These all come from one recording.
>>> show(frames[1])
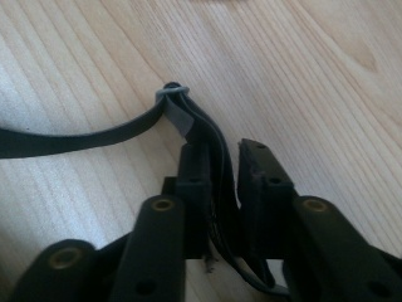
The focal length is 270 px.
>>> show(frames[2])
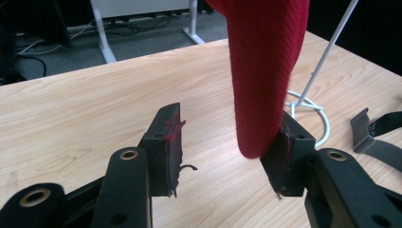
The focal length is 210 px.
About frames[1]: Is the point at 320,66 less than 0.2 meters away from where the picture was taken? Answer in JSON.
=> {"result": true}
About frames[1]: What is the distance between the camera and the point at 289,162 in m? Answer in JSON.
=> {"result_m": 0.129}
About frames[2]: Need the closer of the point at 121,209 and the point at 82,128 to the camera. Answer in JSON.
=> {"result": "point at 121,209"}
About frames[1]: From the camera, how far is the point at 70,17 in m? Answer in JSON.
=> {"result_m": 0.120}
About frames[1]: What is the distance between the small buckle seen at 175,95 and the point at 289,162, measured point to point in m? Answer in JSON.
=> {"result_m": 0.061}
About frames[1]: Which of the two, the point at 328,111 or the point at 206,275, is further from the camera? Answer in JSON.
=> {"result": "point at 328,111"}
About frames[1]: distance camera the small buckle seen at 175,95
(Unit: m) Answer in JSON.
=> {"result_m": 0.110}
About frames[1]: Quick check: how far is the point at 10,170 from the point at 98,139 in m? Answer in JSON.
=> {"result_m": 0.038}
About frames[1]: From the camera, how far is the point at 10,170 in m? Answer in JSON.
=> {"result_m": 0.110}
